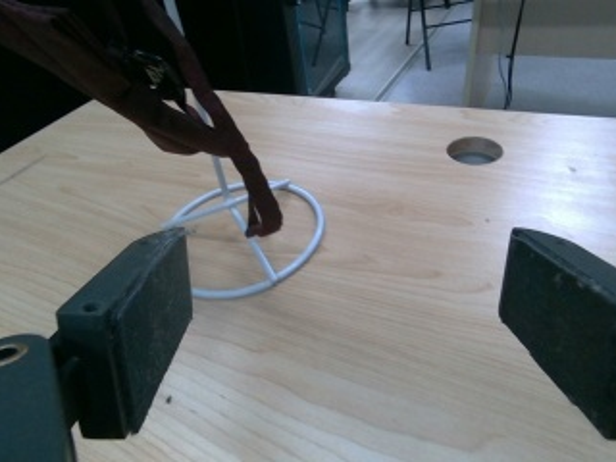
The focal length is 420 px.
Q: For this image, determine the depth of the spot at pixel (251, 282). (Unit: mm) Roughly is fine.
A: 300
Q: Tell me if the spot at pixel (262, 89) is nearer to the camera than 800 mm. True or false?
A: False
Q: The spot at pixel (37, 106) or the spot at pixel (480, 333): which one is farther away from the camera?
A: spot at pixel (37, 106)
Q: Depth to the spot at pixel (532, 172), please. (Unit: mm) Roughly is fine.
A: 346
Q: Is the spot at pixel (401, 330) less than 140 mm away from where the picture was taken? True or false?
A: False
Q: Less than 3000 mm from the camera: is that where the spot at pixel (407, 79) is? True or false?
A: True
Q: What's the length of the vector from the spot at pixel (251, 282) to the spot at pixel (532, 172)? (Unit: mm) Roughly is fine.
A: 248
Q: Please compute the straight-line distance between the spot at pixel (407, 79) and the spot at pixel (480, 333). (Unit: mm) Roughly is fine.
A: 2025
